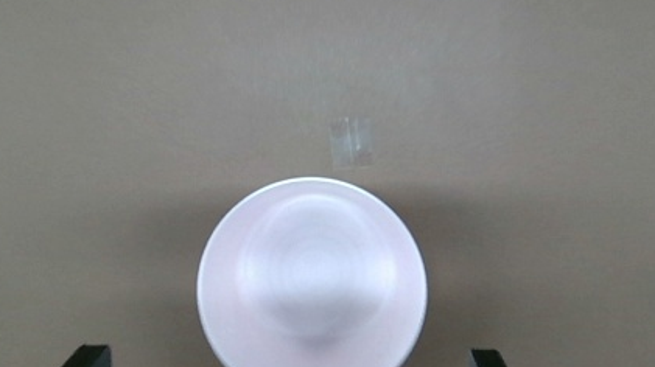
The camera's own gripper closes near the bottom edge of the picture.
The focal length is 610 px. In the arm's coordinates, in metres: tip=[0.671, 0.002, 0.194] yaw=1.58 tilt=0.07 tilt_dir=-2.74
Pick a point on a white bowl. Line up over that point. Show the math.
White bowl: at (313, 272)
Going straight down, the gripper lands at: (320, 241)
Offset right in the image: about -0.004 m
Offset up in the image: about -0.017 m
Image right, in the arm's axes = (cos(yaw), sin(yaw)) = (cos(1.58), sin(1.58)) = (-0.009, 1.000)
Image up, in the arm's axes = (-sin(yaw), cos(yaw)) = (-1.000, -0.009)
Move = offset right * image right + offset up * image up = -0.004 * (-0.009, 1.000) + (-0.017) * (-1.000, -0.009) = (0.017, -0.004) m
Goal = tip + move = (0.671, 0.002) + (0.017, -0.004) = (0.688, -0.002) m
Distance to move = sqrt(0.017^2 + (-0.004)^2) = 0.017 m
Lined up already (within 0.02 m)? 0.017 < 0.02, so yes
